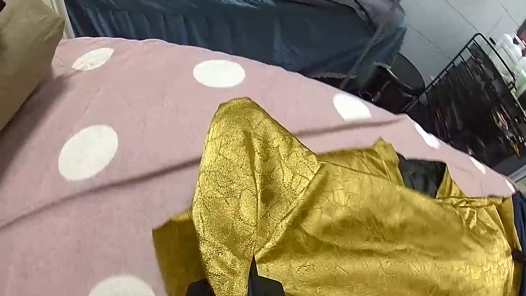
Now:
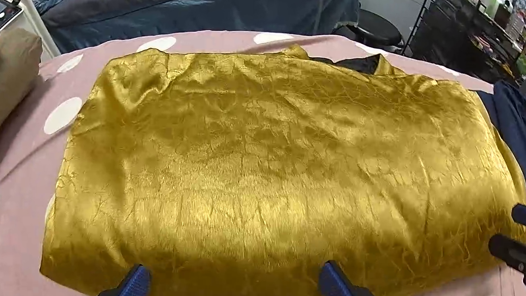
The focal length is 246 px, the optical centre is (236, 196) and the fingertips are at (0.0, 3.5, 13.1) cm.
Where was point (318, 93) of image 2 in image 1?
[419, 240]
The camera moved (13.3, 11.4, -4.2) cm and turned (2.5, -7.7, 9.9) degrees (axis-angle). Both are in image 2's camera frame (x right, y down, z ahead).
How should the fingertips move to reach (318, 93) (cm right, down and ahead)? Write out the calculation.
In image 1: (419, 240)
Lens distortion: too large to triangulate
Depth by eye ~ 18.7 cm
Right of the camera ~ 7.0 cm
Down from the camera ~ -8.7 cm
From the fingertips = (right, down, depth) - fingertips = (7.0, -8.7, 18.7) - (0.0, 3.5, 13.1) = (7.0, -12.2, 5.6) cm
Is that point where the fingertips would close? no
